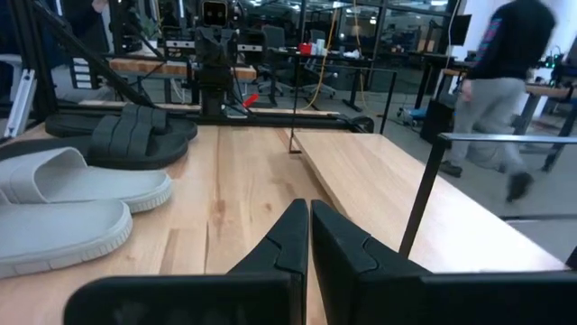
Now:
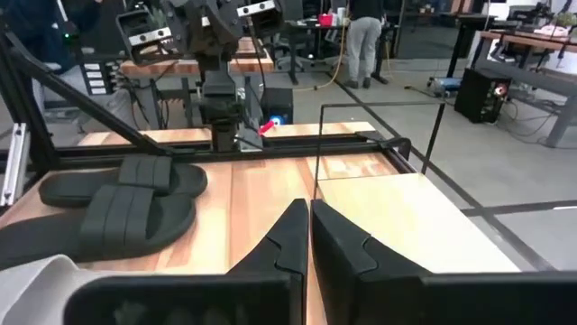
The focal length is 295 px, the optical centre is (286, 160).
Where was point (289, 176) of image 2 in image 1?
[269, 137]
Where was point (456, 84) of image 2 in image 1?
[422, 114]
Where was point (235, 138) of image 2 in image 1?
[223, 104]
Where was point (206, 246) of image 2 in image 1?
[196, 170]
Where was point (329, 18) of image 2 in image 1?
[309, 47]
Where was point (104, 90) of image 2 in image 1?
[89, 85]
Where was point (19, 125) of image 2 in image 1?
[28, 71]
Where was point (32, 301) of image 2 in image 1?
[53, 171]
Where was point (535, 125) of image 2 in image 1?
[489, 152]
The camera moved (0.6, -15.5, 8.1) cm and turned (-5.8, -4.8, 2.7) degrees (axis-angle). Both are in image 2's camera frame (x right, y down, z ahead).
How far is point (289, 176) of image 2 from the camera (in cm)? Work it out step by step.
Same point in image 1: (269, 137)
Lens distortion: small
Without the rotation = (269, 137) rotated by (5.8, 4.8, -2.7) degrees = (292, 107)
Disparity in y = 107 − 176 = -69 px
Pixels from centre = 107 − 160 = -53 px
Depth = (focal length × move down − pixels from centre × move ahead) ÷ disparity = (295 × (-15.5) − (-53) × 8.1) ÷ (-69) = (-4572.5 − (-429.3)) ÷ (-69) = -4143.2 ÷ (-69) = 60.0 cm
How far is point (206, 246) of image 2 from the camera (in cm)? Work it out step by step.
Same point in image 1: (196, 170)
Lens distortion: small
Without the rotation = (196, 170) rotated by (5.8, 4.8, -2.7) degrees = (222, 144)
Disparity in y = 144 − 246 = -102 px
Pixels from centre = 144 − 160 = -16 px
Depth = (focal length × move down − pixels from centre × move ahead) ÷ disparity = (295 × (-15.5) − (-16) × 8.1) ÷ (-102) = (-4572.5 − (-129.6)) ÷ (-102) = -4442.9 ÷ (-102) = 43.6 cm
